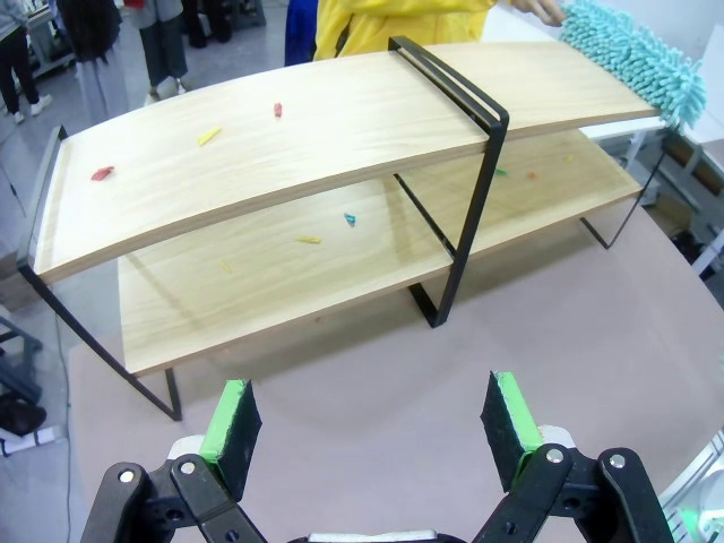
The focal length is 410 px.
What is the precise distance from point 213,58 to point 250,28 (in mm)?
639

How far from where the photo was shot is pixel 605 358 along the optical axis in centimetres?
57.8

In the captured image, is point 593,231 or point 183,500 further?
point 593,231

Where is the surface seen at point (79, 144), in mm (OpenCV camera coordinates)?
(-299, -142, 347)

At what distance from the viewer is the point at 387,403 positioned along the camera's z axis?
54.5 cm

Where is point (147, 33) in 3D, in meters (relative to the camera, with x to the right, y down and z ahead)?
(-1.349, -1.538, 2.013)

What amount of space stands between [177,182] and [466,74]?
32.4cm

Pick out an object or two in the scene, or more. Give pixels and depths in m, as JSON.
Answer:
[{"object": "shelves", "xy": [338, 126], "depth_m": 0.342}]

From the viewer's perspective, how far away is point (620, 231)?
0.728m

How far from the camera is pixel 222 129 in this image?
342 millimetres

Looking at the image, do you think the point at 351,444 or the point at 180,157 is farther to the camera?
the point at 351,444

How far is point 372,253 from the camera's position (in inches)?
19.29

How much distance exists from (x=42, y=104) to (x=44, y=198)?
375.9 centimetres

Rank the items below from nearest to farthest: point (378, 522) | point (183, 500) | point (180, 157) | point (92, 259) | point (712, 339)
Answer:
point (183, 500)
point (92, 259)
point (180, 157)
point (378, 522)
point (712, 339)

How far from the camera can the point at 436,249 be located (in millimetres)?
496

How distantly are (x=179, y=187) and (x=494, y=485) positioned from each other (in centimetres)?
50.5

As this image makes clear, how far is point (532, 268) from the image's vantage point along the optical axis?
679 millimetres

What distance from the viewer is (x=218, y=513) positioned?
7.2 cm
